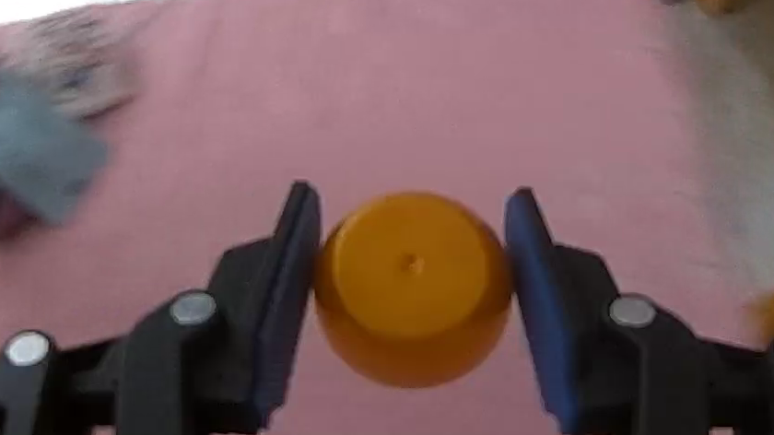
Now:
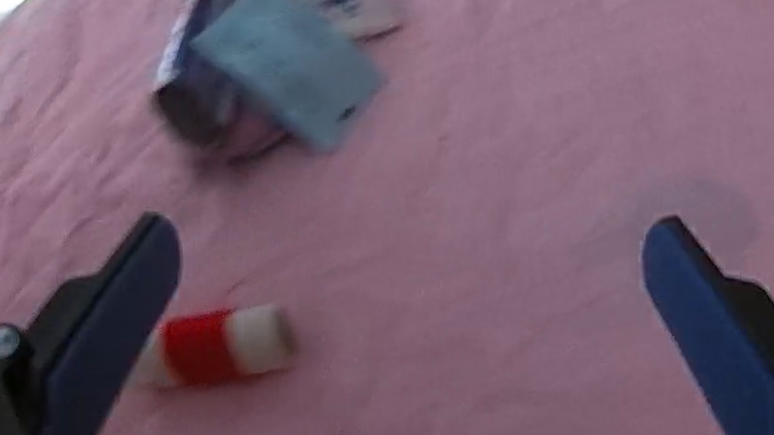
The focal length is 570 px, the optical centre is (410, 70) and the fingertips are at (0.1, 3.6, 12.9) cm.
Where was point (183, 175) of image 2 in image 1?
out of view
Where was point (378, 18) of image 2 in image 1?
[107, 94]
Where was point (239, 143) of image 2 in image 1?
out of view
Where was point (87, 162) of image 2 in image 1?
out of view
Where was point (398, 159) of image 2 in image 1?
[106, 226]
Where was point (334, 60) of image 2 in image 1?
[61, 142]
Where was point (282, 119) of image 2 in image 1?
[20, 202]
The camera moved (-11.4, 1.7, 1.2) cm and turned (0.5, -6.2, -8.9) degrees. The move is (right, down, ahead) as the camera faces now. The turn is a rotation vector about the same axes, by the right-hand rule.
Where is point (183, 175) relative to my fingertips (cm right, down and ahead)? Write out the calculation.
In image 1: out of view, so can't triangulate
Estimated depth: about 22.4 cm
Right of the camera: about -9.6 cm
Down from the camera: about 4.4 cm
Offset = (right, down, depth) - fingertips = (-9.6, 4.4, 22.4) - (0.1, 3.6, 12.9) = (-9.7, 0.8, 9.5) cm
Between the fingers? no
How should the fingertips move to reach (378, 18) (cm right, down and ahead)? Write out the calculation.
In image 1: (107, 94)
Lens distortion: too large to triangulate
Estimated depth: about 27.9 cm
Right of the camera = (x - centre x) * depth / focal length = (378 - 410) * 27.9 / 570 = -1.6 cm
Down from the camera = (y - centre y) * depth / focal length = (18 - 70) * 27.9 / 570 = -2.5 cm
Offset = (right, down, depth) - fingertips = (-1.6, -2.5, 27.9) - (0.1, 3.6, 12.9) = (-1.7, -6.1, 15.0) cm
Between the fingers? no
